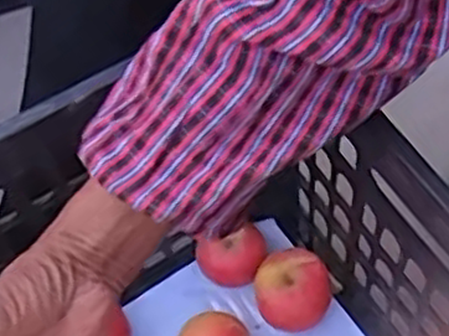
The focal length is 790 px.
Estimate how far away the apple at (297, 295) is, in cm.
64.0
